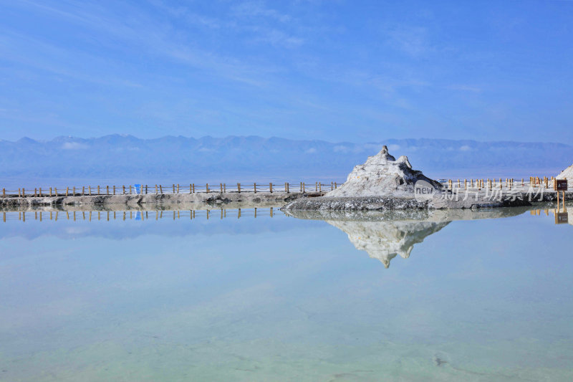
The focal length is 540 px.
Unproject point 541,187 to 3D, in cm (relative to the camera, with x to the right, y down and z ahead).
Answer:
(1856, -26, 3956)

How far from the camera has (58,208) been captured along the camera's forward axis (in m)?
40.6

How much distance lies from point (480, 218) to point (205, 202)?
24.7 metres

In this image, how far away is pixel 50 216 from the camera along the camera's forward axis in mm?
32406

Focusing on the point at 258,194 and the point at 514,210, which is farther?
the point at 258,194

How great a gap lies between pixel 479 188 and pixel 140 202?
27.1 m

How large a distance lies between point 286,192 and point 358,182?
13.4 m

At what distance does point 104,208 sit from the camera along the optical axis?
3906 cm

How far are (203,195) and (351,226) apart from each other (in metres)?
25.0

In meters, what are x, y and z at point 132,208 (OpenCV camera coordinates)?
(-10.91, 1.27, 38.38)

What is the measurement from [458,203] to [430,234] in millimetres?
11829

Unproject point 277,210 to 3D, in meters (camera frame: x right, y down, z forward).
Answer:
(-0.56, 1.20, 33.72)

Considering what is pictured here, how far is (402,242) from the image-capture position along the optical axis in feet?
53.3

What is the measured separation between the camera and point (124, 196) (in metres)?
45.3

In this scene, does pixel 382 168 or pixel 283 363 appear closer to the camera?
pixel 283 363

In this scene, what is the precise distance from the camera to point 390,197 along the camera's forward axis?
29.5m

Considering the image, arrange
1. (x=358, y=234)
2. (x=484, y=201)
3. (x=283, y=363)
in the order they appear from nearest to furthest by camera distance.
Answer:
(x=283, y=363), (x=358, y=234), (x=484, y=201)

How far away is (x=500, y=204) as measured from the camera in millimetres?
30125

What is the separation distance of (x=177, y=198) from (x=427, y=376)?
3994 cm

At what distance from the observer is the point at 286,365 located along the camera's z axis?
6457 millimetres

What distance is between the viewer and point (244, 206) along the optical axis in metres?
39.2

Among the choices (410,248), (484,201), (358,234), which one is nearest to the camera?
(410,248)

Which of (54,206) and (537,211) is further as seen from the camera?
(54,206)
